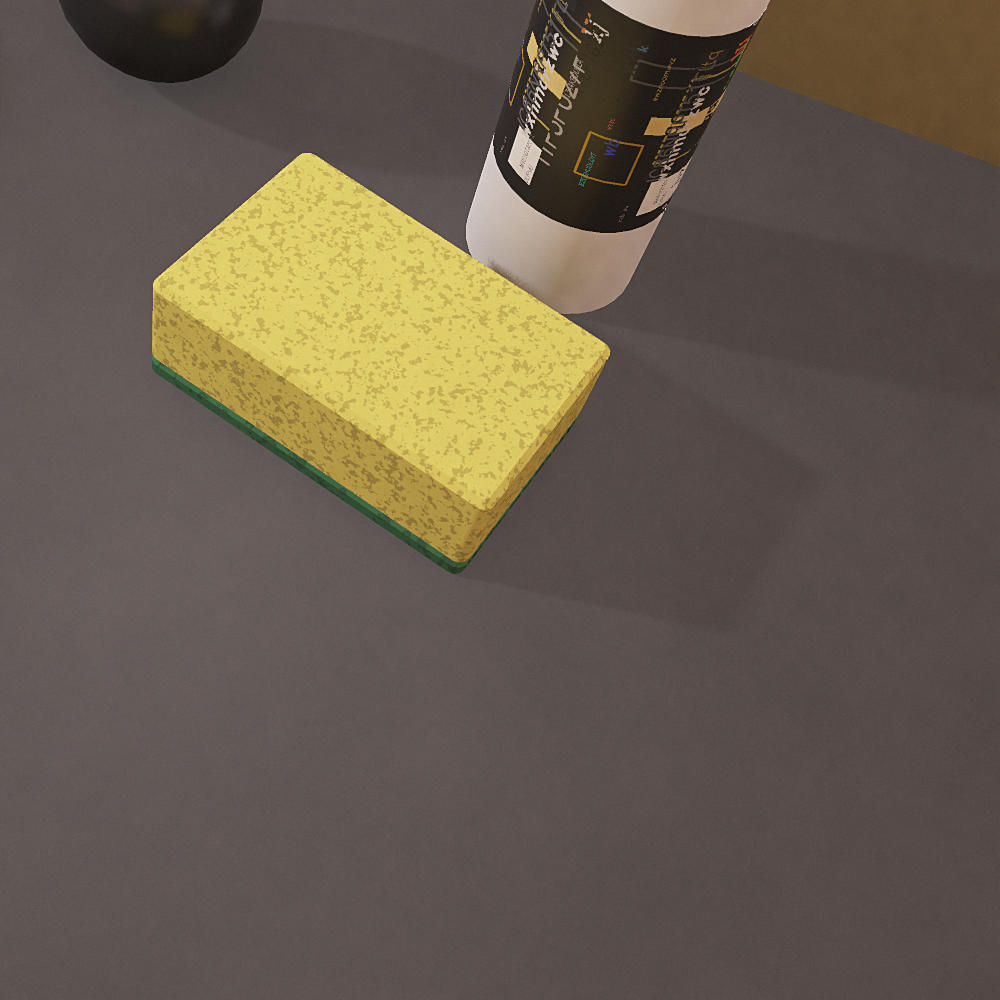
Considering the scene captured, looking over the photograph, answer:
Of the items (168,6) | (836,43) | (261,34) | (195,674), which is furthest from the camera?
(836,43)

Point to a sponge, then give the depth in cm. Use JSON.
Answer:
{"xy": [373, 357], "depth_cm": 34.5}

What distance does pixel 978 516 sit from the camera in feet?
1.383

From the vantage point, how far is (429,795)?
0.328 meters

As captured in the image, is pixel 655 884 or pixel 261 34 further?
pixel 261 34

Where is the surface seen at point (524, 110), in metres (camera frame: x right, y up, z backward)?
(0.007, 0.114, -0.370)

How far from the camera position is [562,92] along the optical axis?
1.158ft

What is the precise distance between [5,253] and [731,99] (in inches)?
11.09

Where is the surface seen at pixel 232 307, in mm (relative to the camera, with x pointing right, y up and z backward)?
(-72, 52, -342)

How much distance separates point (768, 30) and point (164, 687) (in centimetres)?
34.4

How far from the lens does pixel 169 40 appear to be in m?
0.394

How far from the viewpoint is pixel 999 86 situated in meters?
0.492

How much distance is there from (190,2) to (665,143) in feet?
0.501

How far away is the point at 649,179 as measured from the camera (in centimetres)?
37.4

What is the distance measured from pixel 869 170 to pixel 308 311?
262 millimetres

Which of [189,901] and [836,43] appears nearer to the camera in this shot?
[189,901]

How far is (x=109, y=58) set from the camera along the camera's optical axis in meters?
0.405

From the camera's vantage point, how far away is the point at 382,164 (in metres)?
0.438
